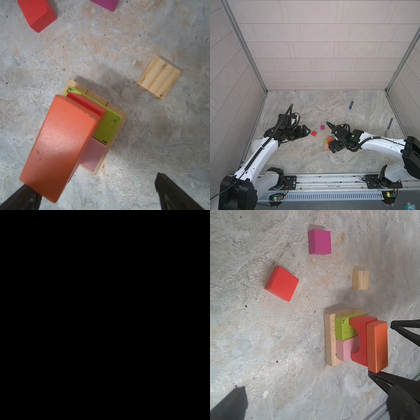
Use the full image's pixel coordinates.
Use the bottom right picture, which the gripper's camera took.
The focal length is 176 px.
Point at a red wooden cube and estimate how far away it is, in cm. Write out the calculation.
Location: (282, 283)
Edge pixels: (270, 277), (295, 289)
Size in pixels = √((295 - 270)² + (289 - 277)²) = 28 px
Physical size ≈ 3.3 cm
Distance = focal length · physical size / size in pixels = 176 · 3.3 / 28 = 20.7 cm
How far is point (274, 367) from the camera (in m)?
0.224
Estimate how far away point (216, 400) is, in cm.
18.4
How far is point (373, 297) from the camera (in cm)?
35.1
